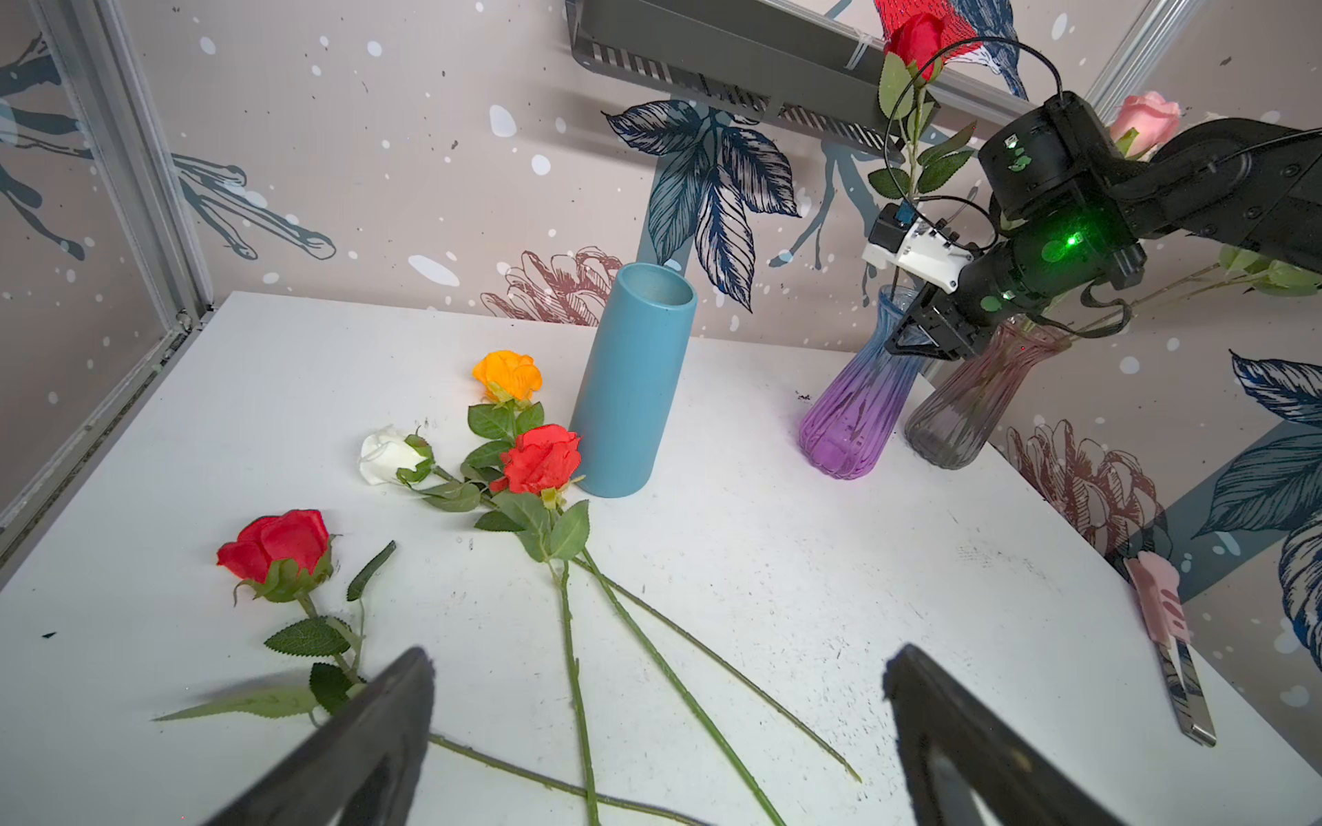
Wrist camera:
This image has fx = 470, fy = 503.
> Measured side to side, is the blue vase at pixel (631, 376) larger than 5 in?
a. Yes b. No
b
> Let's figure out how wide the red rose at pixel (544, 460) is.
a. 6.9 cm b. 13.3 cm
a
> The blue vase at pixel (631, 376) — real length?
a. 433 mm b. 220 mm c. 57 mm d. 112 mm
b
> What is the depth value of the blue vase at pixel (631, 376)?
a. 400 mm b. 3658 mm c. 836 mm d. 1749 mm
a
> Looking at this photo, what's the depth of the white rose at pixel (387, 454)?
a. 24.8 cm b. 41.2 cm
b
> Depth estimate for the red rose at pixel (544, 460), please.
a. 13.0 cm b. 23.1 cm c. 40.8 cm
c
